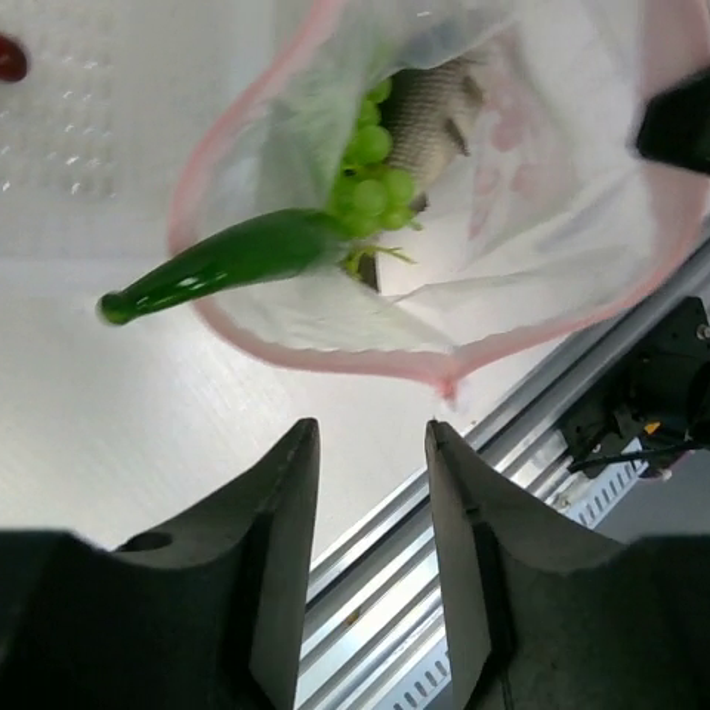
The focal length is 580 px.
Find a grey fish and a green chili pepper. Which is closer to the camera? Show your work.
Grey fish: at (432, 107), depth ≈ 34.5 cm
Green chili pepper: at (287, 243), depth ≈ 21.7 cm
Compare the depths: 21.7 < 34.5
Closer: green chili pepper
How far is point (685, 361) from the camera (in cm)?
47.6
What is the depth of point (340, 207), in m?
0.295
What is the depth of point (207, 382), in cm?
33.8
